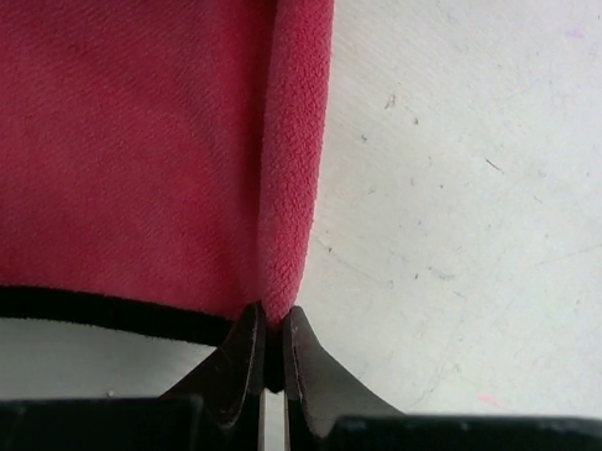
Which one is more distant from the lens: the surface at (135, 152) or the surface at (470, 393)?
I think the surface at (470, 393).
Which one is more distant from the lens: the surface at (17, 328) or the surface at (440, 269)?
I think the surface at (440, 269).
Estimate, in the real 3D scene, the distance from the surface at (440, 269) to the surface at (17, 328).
The distance is about 17.3 cm.
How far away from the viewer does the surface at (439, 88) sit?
Its depth is about 22.0 cm.
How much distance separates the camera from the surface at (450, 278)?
22.8 cm from the camera.
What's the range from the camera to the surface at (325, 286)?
The depth is 20.1 cm.
